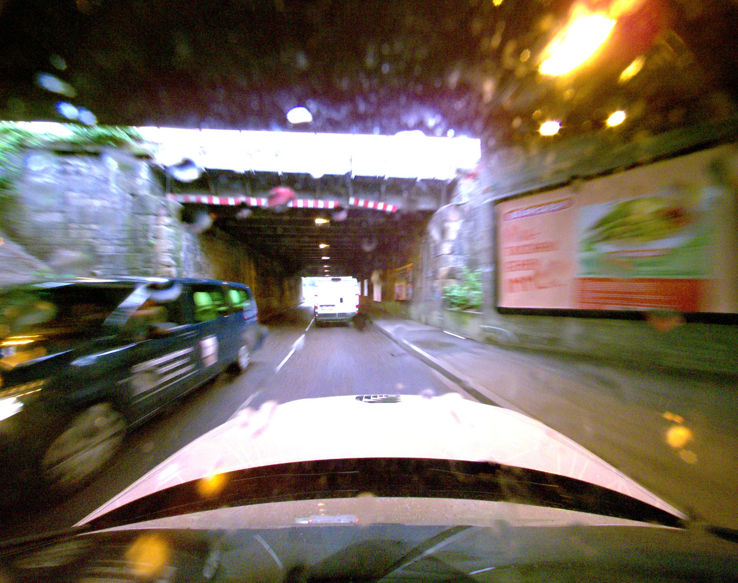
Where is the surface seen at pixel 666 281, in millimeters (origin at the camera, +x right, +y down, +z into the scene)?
(5027, -141, 4739)

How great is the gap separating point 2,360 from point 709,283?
27.8 feet

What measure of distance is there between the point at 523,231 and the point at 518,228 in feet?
0.43

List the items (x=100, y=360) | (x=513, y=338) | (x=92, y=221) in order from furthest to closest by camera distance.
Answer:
(x=92, y=221)
(x=513, y=338)
(x=100, y=360)

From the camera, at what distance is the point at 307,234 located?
1445 cm

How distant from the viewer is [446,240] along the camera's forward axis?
9.89m

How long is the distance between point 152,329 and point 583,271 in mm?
7204

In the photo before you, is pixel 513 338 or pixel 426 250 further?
pixel 426 250

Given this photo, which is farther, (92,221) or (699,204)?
(92,221)

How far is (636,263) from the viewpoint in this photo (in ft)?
16.5

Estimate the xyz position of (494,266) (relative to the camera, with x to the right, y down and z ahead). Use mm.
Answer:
(3008, -586, 6884)

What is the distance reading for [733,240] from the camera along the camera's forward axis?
4169mm

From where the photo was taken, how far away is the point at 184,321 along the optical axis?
3767 mm

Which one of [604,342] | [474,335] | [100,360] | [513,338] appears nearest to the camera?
[100,360]

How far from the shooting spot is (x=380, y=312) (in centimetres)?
1910

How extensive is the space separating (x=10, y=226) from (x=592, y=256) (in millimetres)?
14876

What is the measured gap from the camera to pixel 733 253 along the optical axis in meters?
4.17

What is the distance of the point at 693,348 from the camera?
14.9ft

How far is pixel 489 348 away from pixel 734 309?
3832 millimetres

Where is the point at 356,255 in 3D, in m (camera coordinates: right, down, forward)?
(-1.40, -2.73, 22.42)

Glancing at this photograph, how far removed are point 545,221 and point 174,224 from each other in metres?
10.4

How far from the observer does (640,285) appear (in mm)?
4989

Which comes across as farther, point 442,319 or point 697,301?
point 442,319
